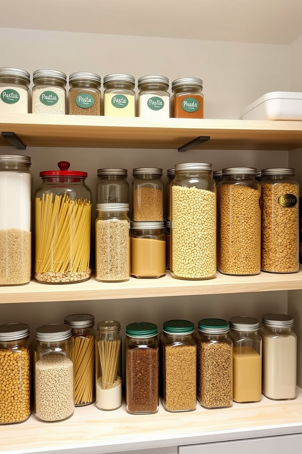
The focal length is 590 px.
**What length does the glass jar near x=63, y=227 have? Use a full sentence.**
Along its longest axis, the glass jar near x=63, y=227 measures 0.26 metres.

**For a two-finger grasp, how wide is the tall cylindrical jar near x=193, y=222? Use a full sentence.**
The width across the tall cylindrical jar near x=193, y=222 works out to 0.09 metres.

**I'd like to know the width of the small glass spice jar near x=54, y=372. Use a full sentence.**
The width across the small glass spice jar near x=54, y=372 works out to 0.08 metres.

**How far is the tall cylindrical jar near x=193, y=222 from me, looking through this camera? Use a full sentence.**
The tall cylindrical jar near x=193, y=222 lies at roughly 1.27 metres from the camera.

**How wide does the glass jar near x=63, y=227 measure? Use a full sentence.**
In reality, the glass jar near x=63, y=227 is 0.12 metres wide.

